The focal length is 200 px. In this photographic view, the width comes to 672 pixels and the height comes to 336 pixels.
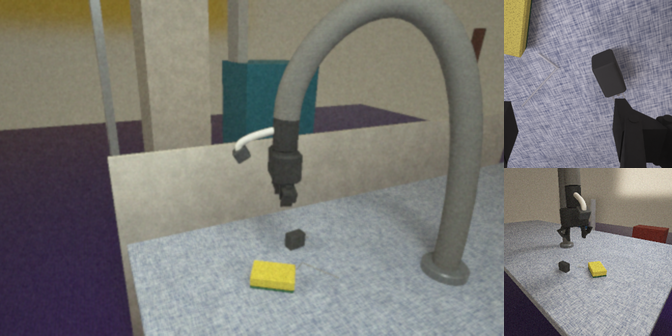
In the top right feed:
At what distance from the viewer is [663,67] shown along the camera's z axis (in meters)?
0.26

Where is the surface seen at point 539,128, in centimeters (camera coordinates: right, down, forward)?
(-7.6, 6.9, 31.7)

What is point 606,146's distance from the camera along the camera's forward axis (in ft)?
1.12

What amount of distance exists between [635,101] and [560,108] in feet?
0.35

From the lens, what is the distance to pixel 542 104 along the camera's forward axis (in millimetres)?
291

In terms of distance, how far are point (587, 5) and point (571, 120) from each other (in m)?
0.17

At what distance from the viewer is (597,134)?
0.33 m

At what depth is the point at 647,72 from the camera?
0.866 ft

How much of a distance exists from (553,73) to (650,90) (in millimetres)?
132

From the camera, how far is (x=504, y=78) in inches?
10.51

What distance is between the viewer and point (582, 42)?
241mm

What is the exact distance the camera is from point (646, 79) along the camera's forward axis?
270 millimetres

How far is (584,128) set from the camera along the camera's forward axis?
12.53 inches

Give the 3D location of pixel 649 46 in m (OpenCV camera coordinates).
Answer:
(0.072, -0.044, 0.245)

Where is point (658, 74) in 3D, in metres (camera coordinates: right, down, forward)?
(0.090, -0.012, 0.266)
